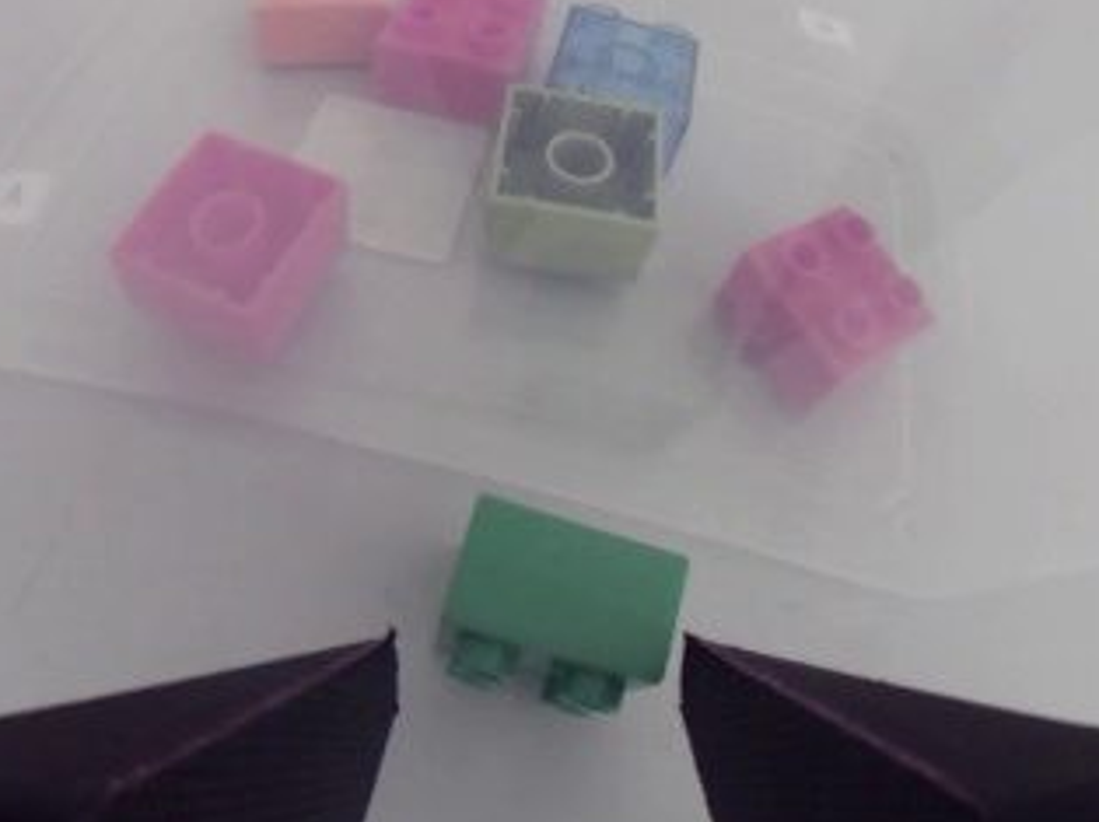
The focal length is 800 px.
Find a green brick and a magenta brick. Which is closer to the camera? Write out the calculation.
Green brick: at (561, 599), depth: about 10.6 cm
Magenta brick: at (866, 313), depth: about 15.8 cm
Depths: 10.6 < 15.8
Closer to the camera: green brick
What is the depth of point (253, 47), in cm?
17.2
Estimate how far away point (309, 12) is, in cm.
15.9
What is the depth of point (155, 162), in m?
0.156
